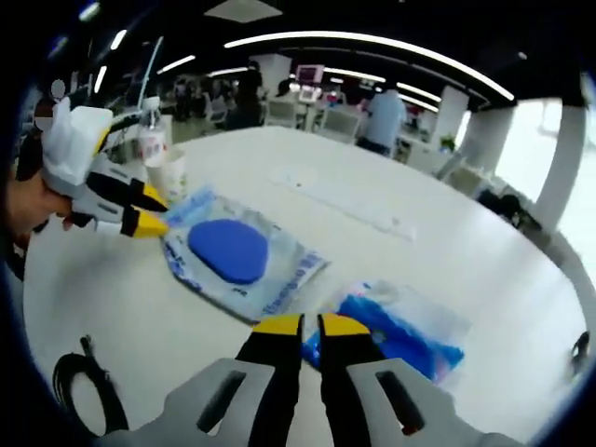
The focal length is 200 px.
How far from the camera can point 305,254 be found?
215 mm

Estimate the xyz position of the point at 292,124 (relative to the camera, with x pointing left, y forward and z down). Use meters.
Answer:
(0.205, 2.606, -1.494)

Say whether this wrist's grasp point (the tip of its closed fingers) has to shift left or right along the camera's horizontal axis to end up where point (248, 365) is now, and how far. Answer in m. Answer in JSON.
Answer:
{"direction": "left", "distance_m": 0.033}

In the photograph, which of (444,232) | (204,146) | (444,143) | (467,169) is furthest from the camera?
(444,143)

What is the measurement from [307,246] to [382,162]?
0.584 metres

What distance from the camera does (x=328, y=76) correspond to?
4.242 meters

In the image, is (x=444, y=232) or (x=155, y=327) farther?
(x=444, y=232)

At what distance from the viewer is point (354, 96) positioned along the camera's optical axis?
7.818 ft

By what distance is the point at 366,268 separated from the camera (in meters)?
0.233

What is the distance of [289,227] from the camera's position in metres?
0.272

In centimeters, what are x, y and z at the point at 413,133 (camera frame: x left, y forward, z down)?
(-288.6, 433.6, -251.1)

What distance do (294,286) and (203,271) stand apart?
0.099 meters

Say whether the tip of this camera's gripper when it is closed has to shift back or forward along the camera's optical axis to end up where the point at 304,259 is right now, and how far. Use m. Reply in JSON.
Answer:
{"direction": "forward", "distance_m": 0.079}

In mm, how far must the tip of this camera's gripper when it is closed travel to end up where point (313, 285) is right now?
74

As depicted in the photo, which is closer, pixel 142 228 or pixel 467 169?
pixel 142 228

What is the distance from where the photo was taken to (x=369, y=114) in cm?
214.1

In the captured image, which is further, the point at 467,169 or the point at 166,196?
the point at 467,169

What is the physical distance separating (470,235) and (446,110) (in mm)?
5479

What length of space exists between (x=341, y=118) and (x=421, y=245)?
2.301 meters

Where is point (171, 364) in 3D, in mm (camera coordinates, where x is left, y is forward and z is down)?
(110, 102, 112)

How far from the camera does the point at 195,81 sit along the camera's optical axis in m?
3.345

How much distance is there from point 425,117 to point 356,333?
19.413 feet

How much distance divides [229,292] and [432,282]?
255 millimetres

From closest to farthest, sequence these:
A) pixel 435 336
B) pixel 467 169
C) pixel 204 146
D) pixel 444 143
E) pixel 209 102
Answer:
pixel 435 336 → pixel 204 146 → pixel 467 169 → pixel 444 143 → pixel 209 102

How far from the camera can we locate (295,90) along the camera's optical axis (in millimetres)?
2915

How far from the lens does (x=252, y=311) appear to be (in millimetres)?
153

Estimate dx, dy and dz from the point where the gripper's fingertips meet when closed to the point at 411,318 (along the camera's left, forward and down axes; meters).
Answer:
(-0.073, 0.003, 0.019)
